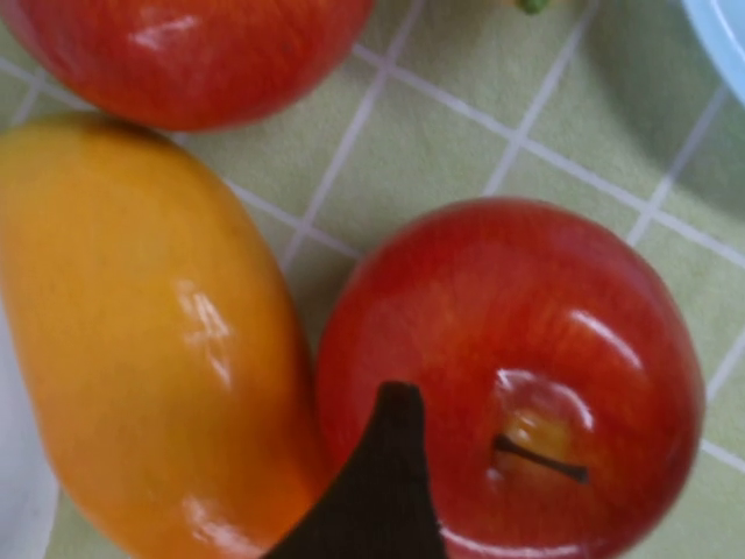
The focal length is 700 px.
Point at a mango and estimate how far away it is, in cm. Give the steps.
Pixel: (153, 338)
Opposite edges: (24, 377), (289, 295)
Span in the image = √((289 − 24)² + (377 − 295)²) = 277 px
Real span ≈ 5.9 cm
Depth = focal length × real span ÷ span in the image = 700 × 5.9 ÷ 277 = 14.9 cm
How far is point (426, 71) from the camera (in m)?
0.183
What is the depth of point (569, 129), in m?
0.183
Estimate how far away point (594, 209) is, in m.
0.186
